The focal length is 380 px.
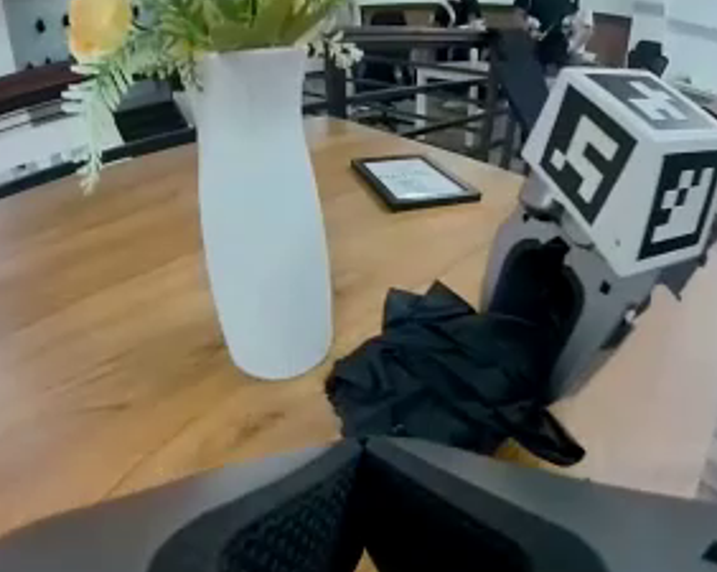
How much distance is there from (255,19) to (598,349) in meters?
0.288

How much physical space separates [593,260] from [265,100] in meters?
0.224

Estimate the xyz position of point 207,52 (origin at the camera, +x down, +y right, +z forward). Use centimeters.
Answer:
(-14.3, -9.3, 20.1)

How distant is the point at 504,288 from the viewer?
0.267 meters

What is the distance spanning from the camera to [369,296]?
0.438m

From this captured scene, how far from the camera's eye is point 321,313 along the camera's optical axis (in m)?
0.332

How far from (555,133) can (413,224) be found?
377 millimetres

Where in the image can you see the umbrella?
[428,367]

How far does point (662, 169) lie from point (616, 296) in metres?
0.081

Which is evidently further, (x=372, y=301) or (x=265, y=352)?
(x=372, y=301)

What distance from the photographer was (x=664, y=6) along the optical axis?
3.236m

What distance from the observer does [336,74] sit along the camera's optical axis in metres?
1.158

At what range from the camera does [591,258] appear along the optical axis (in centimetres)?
21.0

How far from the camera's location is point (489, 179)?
2.276ft

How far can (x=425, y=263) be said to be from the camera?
0.490 meters

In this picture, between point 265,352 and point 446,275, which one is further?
point 446,275

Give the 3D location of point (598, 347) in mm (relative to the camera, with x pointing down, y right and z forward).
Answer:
(38, 144, 210)

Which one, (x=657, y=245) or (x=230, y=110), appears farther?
(x=230, y=110)
